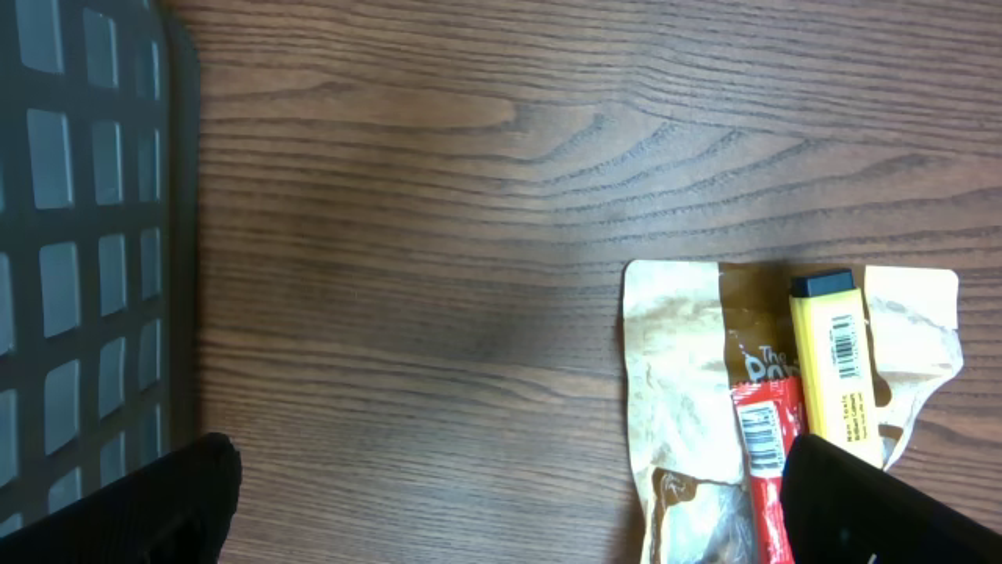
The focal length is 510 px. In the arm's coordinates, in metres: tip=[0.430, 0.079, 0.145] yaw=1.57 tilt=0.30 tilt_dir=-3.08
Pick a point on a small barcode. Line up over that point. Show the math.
Small barcode: at (843, 323)
Where the gripper would land: (504, 302)
Offset right in the image ≈ 0.136 m
Offset up in the image ≈ 0.002 m
Image right, in the arm's axes = (cos(yaw), sin(yaw)) = (cos(1.57), sin(1.57)) = (0.001, 1.000)
Image up, in the arm's axes = (-sin(yaw), cos(yaw)) = (-1.000, 0.001)
Move = offset right × image right + offset up × image up = 0.136 × (0.001, 1.000) + 0.002 × (-1.000, 0.001) = (-0.002, 0.136) m
Target = tip + move = (0.430, 0.079) + (-0.002, 0.136) = (0.428, 0.215) m
Distance to move = √((-0.002)² + 0.136²) = 0.136 m
Already lined up (within 0.02 m)? 0.136 ≥ 0.02, so no
